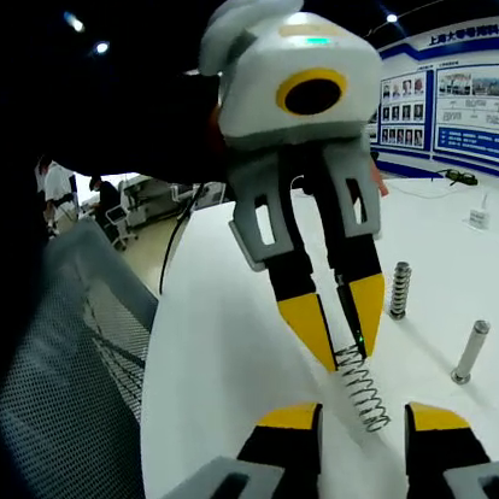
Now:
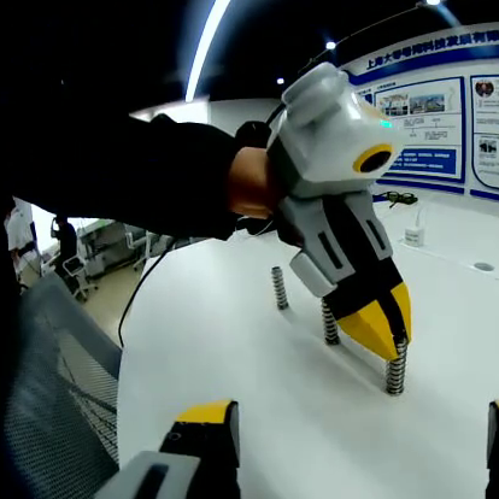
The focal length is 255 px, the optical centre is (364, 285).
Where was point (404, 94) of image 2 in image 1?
[467, 74]
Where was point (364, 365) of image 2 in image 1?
[429, 347]
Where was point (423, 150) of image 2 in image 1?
[483, 132]
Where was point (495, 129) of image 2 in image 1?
out of view
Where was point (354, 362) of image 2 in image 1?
[419, 342]
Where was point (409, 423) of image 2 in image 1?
[471, 416]
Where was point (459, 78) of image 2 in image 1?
out of view
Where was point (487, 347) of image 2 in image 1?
out of view
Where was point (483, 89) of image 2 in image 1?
out of view
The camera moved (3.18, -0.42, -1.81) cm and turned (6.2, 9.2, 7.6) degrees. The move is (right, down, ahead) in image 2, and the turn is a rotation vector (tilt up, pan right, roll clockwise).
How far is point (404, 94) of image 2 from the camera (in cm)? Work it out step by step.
Same point in image 1: (467, 74)
Lens distortion: too large to triangulate
Depth by eye ~ 209.1 cm
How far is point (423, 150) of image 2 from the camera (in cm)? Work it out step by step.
Same point in image 1: (483, 132)
Lens distortion: too large to triangulate
Depth by eye ~ 223.8 cm
